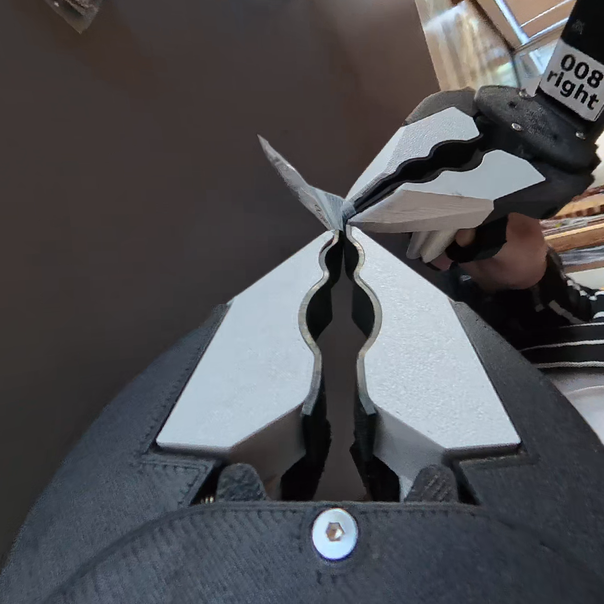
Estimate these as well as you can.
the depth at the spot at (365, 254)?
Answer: Around 113 mm.
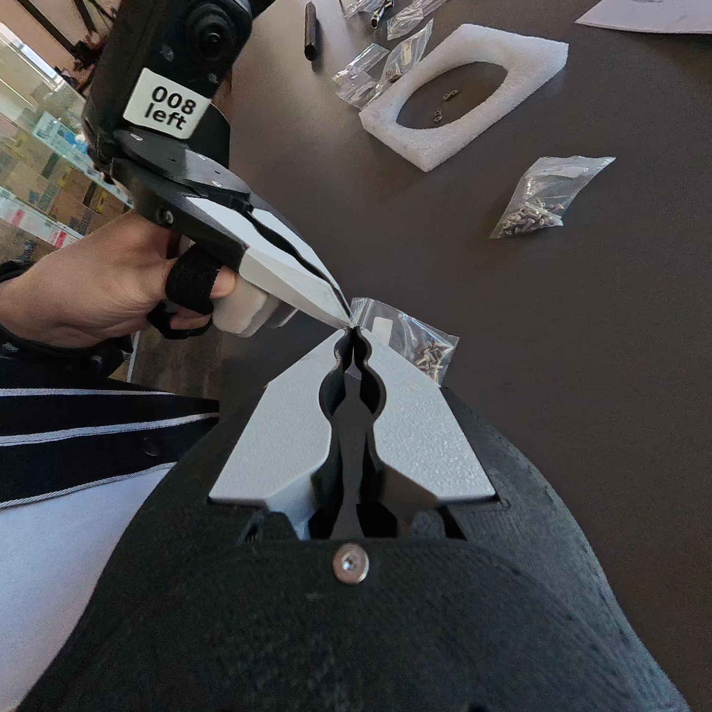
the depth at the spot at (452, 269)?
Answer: Around 187 mm.
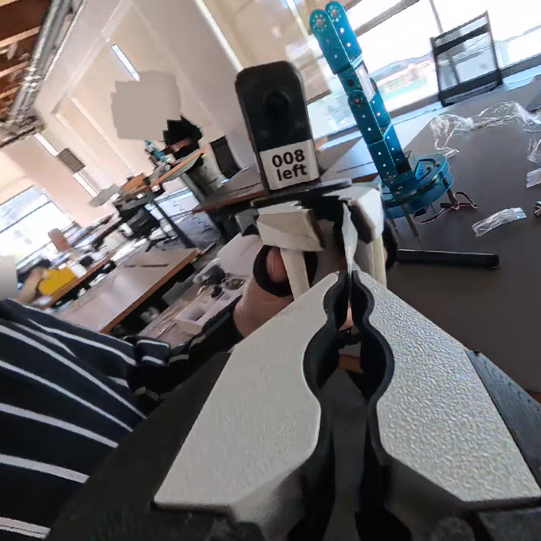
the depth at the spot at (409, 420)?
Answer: Around 72 mm.
